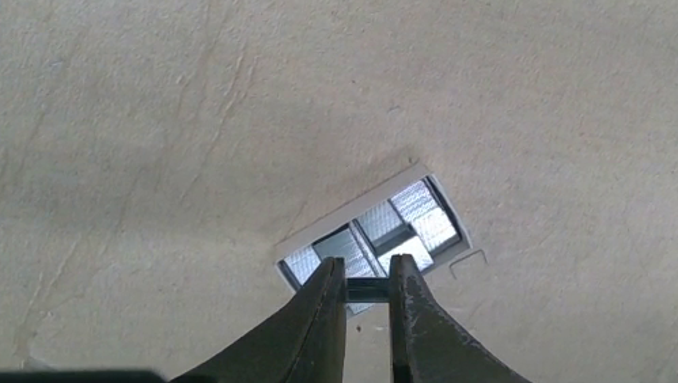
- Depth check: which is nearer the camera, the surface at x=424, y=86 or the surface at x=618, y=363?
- The surface at x=424, y=86.
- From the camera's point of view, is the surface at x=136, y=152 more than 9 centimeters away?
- Yes.
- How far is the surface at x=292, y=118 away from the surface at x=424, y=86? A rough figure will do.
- 4 centimeters.
